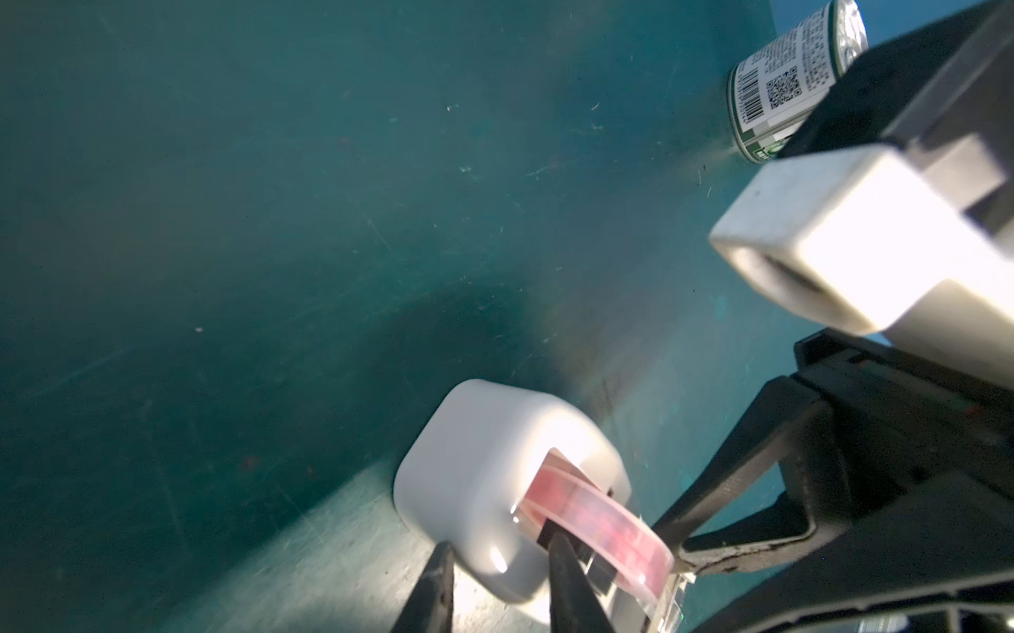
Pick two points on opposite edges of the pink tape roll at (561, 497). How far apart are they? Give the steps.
True span ≈ 4.8 cm
Edges: (533, 480), (666, 581)
Apparent span = √((666 − 533)² + (581 − 480)²) = 167 px
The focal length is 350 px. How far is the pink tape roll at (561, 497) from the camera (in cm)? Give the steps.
Distance = focal length × true span ÷ apparent span = 350 × 4.8 ÷ 167 = 10.1 cm
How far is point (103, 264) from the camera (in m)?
0.085
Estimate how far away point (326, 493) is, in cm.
10.7
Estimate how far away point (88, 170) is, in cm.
8.4
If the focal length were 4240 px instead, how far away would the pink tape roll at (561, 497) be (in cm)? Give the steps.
Distance = focal length × true span ÷ apparent span = 4240 × 4.8 ÷ 167 = 121.9 cm
